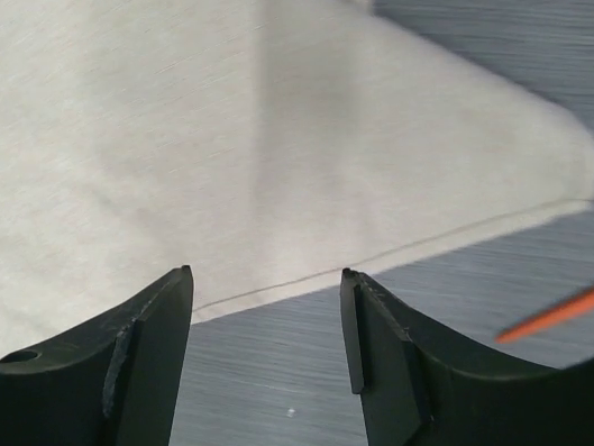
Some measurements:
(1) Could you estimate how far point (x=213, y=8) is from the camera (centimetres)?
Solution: 21.2cm
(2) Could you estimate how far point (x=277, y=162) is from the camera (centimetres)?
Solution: 23.7cm
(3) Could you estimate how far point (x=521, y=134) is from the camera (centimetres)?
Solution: 21.8cm
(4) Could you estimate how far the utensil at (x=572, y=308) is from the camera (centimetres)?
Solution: 24.5cm
